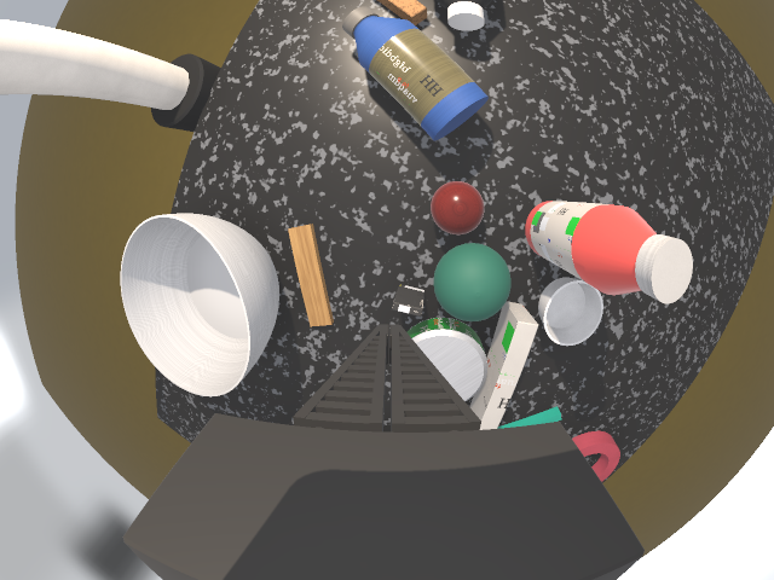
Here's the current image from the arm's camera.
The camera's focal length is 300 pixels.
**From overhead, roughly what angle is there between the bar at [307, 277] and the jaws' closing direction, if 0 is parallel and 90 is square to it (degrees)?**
80

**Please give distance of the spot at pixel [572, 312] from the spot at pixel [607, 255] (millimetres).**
155

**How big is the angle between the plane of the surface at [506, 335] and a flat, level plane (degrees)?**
90

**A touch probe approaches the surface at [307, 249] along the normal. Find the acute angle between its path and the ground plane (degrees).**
89

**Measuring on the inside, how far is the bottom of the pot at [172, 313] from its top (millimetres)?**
86

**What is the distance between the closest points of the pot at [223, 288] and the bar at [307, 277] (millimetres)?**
21

